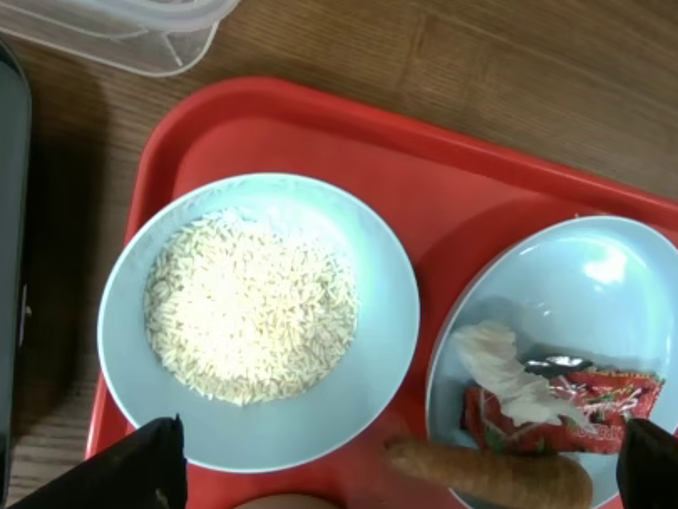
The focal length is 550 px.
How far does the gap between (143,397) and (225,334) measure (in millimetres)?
41

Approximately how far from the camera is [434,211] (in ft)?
0.87

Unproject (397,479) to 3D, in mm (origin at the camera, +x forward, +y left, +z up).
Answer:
(297, -33, -124)

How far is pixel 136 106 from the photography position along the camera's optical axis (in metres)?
0.23

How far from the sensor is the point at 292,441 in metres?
0.23

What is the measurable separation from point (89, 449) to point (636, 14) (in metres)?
0.34

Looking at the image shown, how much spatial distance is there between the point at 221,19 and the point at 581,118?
0.608ft

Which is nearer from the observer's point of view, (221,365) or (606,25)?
(221,365)

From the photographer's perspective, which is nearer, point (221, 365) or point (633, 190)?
point (221, 365)

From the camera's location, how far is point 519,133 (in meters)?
0.27

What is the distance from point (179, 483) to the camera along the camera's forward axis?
98 mm

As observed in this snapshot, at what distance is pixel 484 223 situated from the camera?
0.897ft

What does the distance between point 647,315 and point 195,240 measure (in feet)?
0.85

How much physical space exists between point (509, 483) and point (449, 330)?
0.278 feet

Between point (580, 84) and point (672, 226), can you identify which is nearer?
point (580, 84)

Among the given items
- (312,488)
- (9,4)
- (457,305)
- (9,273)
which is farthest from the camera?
(312,488)

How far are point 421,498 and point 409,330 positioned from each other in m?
0.13

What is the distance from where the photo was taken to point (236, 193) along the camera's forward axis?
0.23 meters

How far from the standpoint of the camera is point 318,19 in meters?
0.24

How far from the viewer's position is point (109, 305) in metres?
0.20

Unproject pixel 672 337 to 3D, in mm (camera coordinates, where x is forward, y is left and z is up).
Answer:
(310, -205, -51)

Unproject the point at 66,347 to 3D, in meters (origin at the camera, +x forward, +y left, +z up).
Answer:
(0.243, 0.114, -0.039)

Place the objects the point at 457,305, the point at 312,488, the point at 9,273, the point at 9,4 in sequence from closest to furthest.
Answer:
the point at 9,4 < the point at 9,273 < the point at 457,305 < the point at 312,488
